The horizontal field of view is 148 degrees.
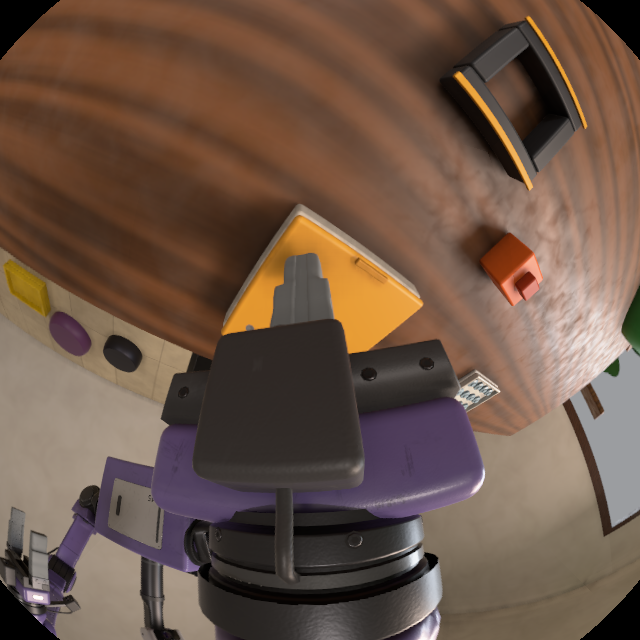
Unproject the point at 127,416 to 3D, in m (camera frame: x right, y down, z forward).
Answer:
(-1.787, 0.896, 1.698)

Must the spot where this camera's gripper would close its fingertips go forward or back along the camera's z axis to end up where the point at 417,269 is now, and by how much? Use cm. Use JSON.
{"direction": "forward", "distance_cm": 5.4}

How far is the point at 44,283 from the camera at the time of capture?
0.920 metres

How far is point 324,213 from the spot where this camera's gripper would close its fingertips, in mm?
52

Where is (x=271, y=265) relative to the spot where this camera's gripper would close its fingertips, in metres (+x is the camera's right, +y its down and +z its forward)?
(-0.024, -0.007, 0.010)

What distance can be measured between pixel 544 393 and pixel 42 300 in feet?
8.821

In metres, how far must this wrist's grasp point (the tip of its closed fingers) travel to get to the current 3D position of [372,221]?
0.070

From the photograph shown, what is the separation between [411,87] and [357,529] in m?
0.211

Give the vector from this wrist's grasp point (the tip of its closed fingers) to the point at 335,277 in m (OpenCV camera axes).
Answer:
(0.020, -0.001, 0.020)

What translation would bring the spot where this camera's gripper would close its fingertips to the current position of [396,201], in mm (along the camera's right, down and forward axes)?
(66, -58, 9)

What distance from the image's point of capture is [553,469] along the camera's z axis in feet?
4.745

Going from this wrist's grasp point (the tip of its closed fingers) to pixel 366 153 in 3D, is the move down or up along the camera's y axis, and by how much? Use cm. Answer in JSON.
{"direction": "up", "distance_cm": 8.2}

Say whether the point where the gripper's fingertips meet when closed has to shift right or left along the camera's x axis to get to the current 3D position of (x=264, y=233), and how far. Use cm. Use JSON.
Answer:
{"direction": "left", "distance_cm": 3.3}

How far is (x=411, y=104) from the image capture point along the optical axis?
0.112 m

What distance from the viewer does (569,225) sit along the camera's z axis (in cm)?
16.4

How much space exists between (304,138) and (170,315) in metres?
0.210

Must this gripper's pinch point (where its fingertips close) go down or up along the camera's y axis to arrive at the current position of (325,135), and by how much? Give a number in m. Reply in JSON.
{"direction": "up", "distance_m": 0.089}

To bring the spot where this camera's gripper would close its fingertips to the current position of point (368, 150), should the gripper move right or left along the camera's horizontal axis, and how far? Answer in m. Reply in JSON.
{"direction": "right", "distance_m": 0.042}

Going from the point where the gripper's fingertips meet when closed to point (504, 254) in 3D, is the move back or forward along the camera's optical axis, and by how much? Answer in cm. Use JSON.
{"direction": "forward", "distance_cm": 2.1}

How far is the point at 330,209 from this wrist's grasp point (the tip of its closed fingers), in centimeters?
5.5
